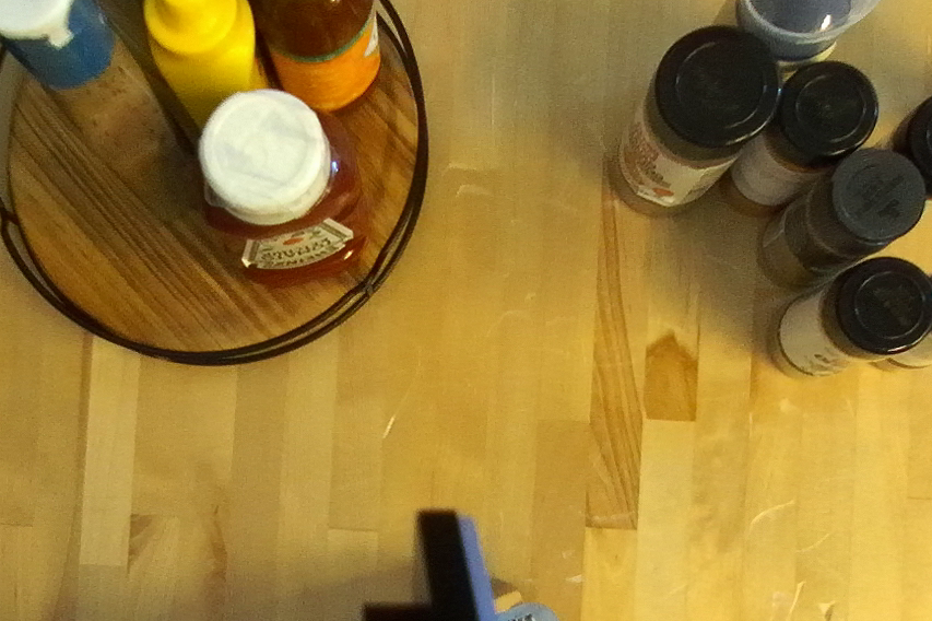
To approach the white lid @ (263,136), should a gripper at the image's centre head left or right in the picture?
Left.
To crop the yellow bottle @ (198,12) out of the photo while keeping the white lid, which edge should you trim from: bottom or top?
Top.
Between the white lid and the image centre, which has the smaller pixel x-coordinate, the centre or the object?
The object.
